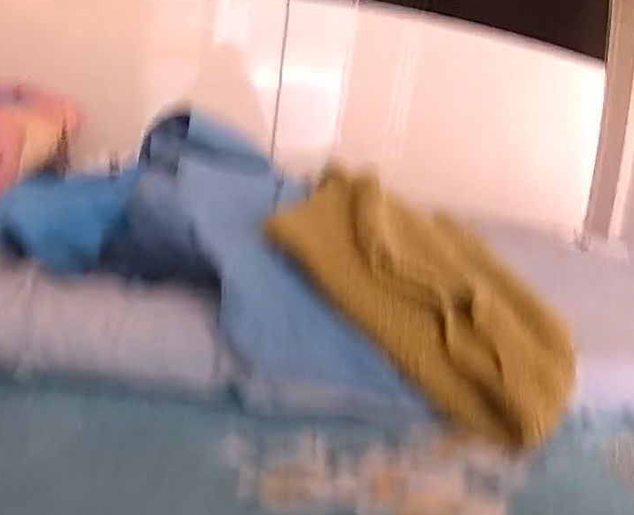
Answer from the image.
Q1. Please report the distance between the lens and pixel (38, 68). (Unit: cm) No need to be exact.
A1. 167cm

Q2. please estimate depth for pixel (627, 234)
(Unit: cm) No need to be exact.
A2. 349cm

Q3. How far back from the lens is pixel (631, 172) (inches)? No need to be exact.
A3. 137in

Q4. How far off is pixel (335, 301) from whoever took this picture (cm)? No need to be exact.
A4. 48cm

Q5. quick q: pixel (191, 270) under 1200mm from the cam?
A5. Yes

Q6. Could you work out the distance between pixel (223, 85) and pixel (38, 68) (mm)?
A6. 508mm

